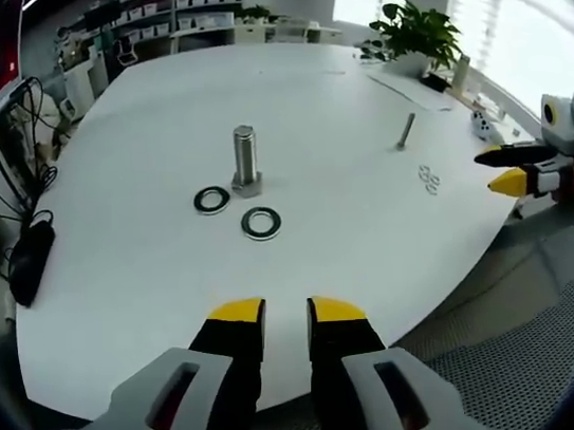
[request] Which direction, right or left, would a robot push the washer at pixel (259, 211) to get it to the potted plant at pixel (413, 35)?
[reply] Right
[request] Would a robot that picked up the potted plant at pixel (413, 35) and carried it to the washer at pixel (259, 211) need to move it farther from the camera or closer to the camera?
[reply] Closer
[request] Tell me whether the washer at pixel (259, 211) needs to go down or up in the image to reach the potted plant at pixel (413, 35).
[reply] Up
